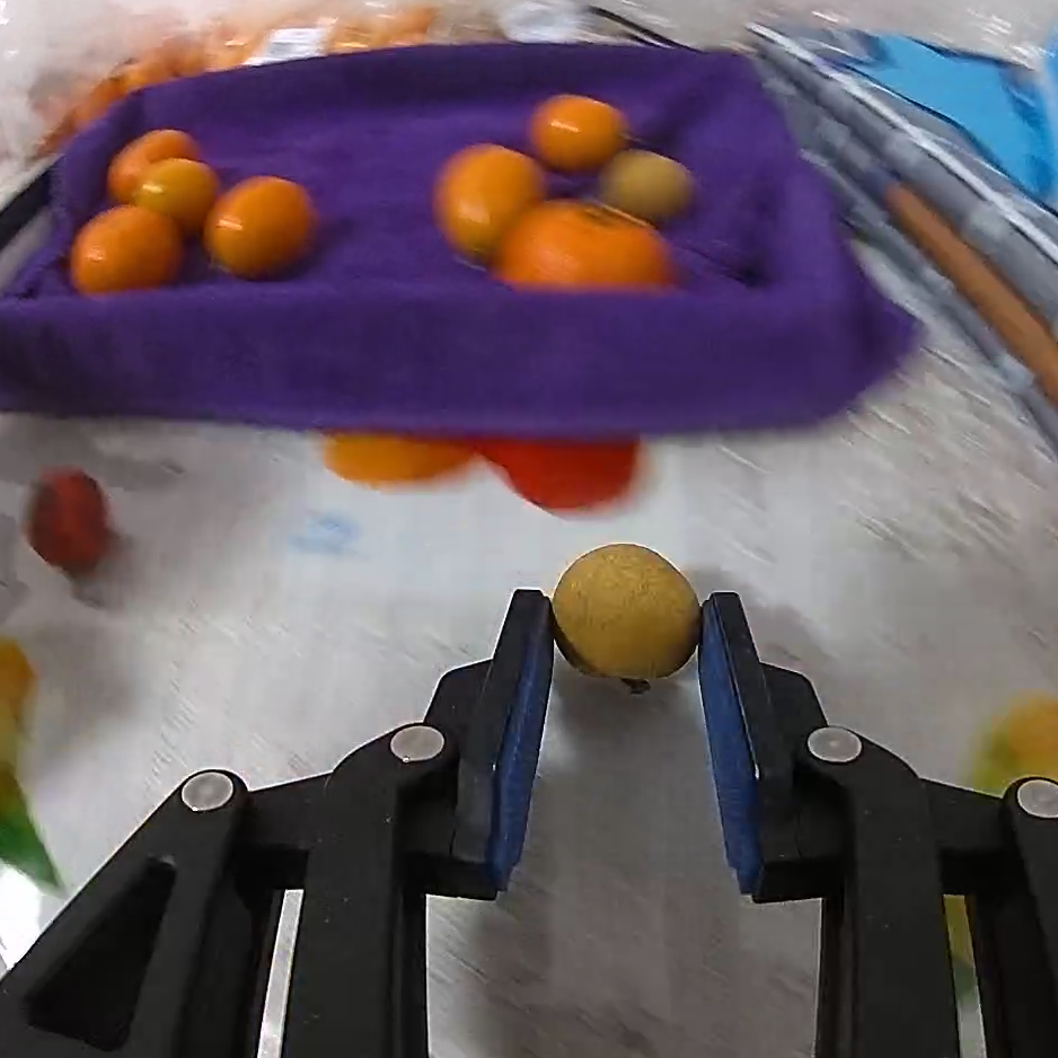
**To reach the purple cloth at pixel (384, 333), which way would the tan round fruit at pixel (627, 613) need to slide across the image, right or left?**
left

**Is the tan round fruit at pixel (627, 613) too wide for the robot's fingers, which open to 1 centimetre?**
yes

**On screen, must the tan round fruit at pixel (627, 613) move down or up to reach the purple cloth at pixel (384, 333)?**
up

